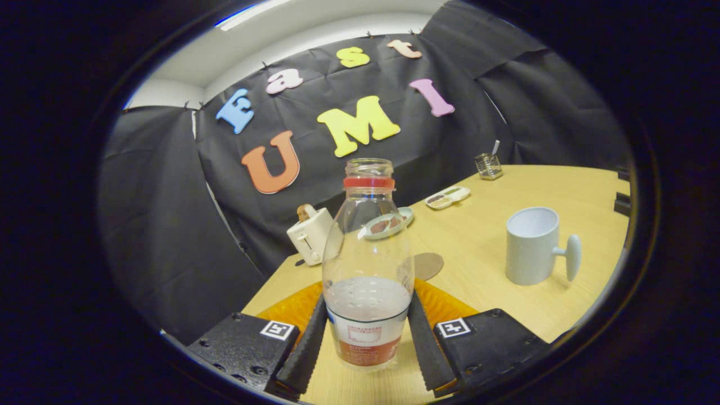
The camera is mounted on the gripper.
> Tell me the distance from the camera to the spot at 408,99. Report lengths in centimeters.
79.4
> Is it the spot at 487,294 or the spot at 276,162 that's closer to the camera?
spot at 487,294
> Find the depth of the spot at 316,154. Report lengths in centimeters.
81.8
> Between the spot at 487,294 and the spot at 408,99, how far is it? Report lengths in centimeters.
101.0
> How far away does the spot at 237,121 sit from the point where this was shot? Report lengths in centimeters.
75.3
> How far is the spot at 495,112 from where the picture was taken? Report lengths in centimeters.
77.8
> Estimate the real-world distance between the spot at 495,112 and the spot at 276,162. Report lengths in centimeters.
136.8
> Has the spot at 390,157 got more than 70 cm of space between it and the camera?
yes
